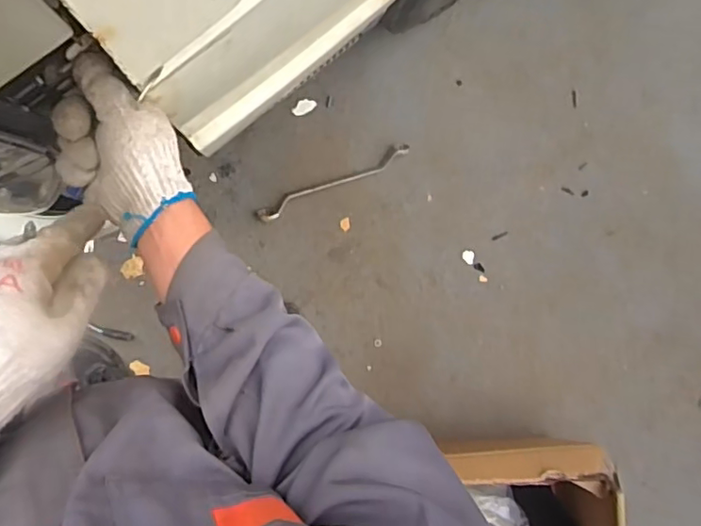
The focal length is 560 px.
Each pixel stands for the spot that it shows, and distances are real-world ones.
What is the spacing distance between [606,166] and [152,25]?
1368 millimetres

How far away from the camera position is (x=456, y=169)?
1.411m

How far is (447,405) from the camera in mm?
1434

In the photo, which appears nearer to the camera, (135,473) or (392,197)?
(135,473)

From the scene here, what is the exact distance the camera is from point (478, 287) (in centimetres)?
142.8

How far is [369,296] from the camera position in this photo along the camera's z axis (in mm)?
1391

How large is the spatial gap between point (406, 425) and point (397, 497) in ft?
0.243

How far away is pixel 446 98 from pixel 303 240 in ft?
1.636

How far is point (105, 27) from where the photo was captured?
1.098ft

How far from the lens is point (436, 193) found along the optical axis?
1.405 metres

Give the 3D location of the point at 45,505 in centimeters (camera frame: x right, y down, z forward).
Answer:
(-16.8, 13.4, 31.0)

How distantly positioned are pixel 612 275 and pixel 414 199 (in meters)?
0.586

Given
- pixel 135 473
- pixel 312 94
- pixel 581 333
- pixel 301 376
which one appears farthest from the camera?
pixel 581 333

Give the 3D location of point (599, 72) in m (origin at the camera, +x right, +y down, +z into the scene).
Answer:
(0.623, -0.477, 1.406)

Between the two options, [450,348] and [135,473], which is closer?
[135,473]

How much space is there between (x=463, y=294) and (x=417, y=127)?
43.1cm

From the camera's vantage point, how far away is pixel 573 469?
47.33 inches

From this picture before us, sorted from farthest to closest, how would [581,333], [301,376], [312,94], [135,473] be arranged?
[581,333] → [312,94] → [301,376] → [135,473]

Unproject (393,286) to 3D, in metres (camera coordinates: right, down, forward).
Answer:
(0.107, 0.058, 1.402)

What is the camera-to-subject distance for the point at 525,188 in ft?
4.790

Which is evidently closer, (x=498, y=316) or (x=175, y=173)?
(x=175, y=173)

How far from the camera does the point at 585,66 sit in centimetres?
140.5

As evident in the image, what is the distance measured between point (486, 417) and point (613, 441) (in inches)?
15.59
